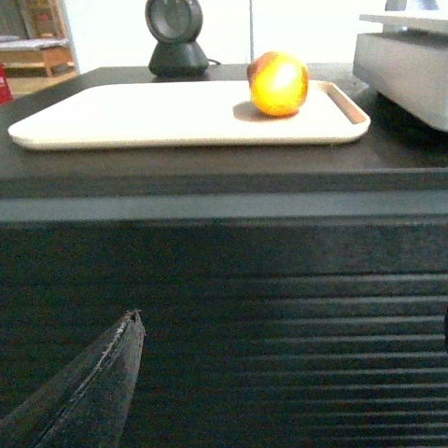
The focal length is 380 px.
<question>In the image, to point at the mango, up or down for the end effector?
(A) up
(B) down</question>
<answer>A</answer>
<question>Looking at this photo, what's the depth of the mango?
(A) 346 mm
(B) 569 mm</question>
<answer>A</answer>
